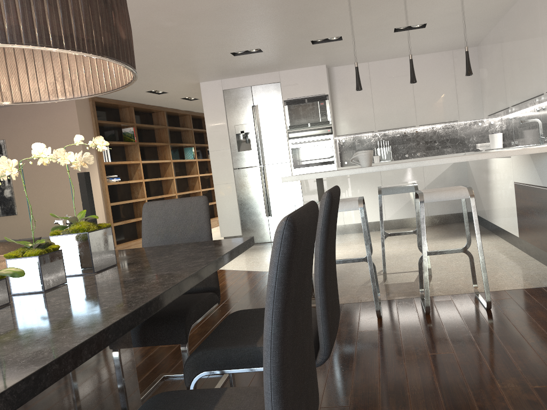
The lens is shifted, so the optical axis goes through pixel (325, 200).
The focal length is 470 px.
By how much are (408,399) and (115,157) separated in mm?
7135

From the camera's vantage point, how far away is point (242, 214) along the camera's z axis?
23.4 ft

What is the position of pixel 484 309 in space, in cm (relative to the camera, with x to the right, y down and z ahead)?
(103, 71, 306)

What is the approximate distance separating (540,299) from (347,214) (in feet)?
13.1

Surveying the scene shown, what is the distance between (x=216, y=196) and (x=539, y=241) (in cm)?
472

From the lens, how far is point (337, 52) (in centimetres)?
615

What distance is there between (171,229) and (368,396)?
4.26 ft

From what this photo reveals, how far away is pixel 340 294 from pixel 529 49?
3.08 m

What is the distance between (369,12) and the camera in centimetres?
465

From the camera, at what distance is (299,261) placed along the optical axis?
35.3 inches

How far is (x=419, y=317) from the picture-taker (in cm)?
305

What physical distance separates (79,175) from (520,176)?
426 centimetres

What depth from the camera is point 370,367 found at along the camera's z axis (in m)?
2.39

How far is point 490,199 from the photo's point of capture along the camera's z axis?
5503mm

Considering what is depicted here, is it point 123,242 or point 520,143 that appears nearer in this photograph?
point 520,143

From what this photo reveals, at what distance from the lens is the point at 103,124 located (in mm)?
7435

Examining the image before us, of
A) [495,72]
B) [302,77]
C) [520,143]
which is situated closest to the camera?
[495,72]

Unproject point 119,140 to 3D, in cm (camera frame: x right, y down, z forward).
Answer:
(-349, -102, 797)

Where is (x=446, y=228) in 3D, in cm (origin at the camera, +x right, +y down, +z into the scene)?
(166, 39, 643)

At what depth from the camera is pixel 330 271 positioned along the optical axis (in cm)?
162

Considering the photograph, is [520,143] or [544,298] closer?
[544,298]

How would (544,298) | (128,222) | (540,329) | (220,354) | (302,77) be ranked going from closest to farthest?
(220,354) < (540,329) < (544,298) < (302,77) < (128,222)

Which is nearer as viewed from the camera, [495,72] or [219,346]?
[219,346]
